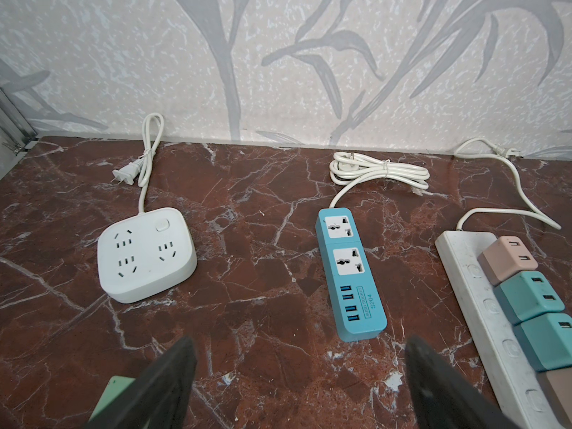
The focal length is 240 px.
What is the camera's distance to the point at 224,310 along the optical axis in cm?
28.8

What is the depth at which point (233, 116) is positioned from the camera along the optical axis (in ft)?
1.556

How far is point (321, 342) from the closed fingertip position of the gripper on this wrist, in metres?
0.199

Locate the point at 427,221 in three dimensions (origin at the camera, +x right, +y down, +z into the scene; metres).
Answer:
(0.233, 0.011, 0.381)

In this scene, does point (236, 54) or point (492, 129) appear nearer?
point (236, 54)

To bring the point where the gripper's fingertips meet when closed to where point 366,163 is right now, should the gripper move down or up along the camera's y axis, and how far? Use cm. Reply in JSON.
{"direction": "up", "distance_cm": 13.3}

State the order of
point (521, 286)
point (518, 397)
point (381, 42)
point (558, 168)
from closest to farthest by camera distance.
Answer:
point (518, 397), point (521, 286), point (381, 42), point (558, 168)

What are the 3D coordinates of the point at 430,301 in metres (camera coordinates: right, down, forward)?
(0.189, 0.106, 0.303)

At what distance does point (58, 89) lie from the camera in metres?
0.439

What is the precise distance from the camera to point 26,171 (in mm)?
407

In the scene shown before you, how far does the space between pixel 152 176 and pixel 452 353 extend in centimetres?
48.4

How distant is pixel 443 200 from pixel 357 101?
23.3 centimetres

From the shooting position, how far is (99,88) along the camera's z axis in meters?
0.437

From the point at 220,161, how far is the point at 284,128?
14.6 centimetres

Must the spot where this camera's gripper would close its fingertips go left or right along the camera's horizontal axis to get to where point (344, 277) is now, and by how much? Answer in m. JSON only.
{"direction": "right", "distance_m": 0.066}

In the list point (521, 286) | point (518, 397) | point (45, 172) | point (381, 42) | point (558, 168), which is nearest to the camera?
point (518, 397)

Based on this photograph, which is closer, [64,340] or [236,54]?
[64,340]

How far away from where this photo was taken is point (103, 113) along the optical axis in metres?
0.472

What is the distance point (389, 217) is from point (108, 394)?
0.390m

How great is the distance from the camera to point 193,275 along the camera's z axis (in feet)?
1.027

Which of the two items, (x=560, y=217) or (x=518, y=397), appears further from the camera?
(x=560, y=217)

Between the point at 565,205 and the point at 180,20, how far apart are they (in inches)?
28.49

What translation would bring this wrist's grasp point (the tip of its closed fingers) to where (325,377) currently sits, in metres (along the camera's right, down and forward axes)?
(0.037, 0.109, 0.157)

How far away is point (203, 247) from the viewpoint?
33.7cm

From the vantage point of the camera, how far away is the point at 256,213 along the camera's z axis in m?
0.375

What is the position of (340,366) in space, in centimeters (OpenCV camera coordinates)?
(5.9, 15.3, 25.6)

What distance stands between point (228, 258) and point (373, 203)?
9.74 inches
